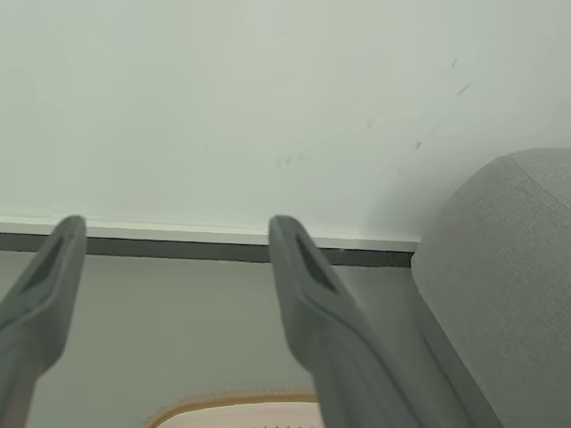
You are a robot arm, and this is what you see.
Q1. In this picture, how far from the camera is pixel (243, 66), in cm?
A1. It's 61.9 centimeters away.

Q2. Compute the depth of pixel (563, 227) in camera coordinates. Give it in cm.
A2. Approximately 55.5 centimeters.

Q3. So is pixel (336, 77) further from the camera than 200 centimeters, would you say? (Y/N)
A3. N

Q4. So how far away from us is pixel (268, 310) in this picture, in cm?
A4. Its depth is about 75.7 centimeters.

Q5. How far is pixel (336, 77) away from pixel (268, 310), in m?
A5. Close to 0.371 meters.

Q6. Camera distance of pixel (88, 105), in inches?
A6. About 23.0 inches.

